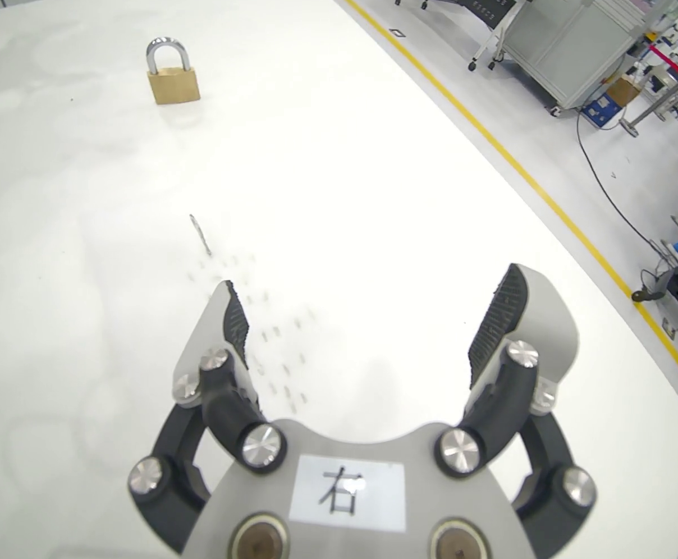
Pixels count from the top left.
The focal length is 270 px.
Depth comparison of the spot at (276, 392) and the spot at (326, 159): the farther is the spot at (326, 159).
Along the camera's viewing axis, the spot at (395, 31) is 6.7 feet out.
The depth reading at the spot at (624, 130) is 8.6 feet.
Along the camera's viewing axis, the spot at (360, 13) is 6.6 feet out.
